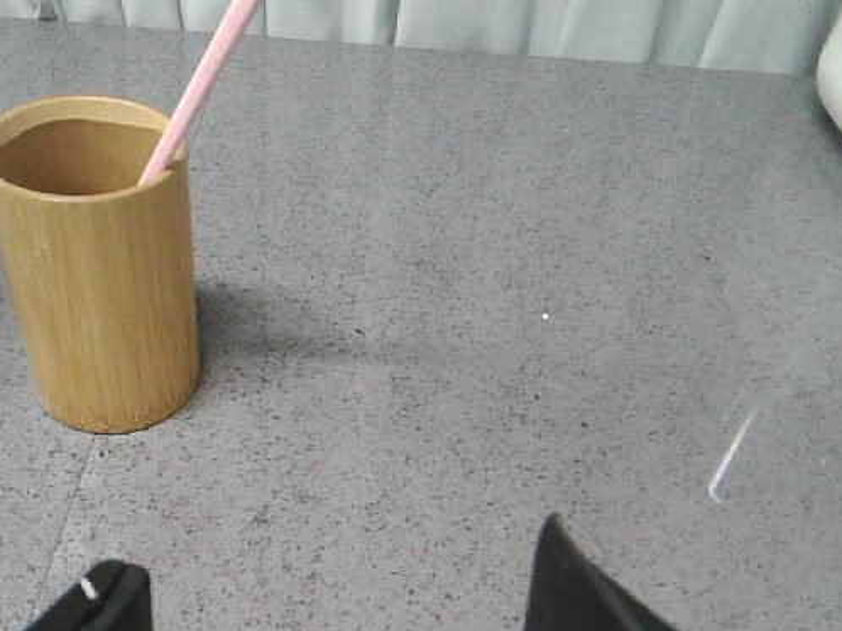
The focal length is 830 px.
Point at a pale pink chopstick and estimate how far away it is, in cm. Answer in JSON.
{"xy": [203, 80], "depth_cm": 29.1}
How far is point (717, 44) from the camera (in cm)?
68.8
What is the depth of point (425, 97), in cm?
64.7
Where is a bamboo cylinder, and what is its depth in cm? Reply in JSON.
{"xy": [97, 269], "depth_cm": 32.7}
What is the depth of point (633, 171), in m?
0.58
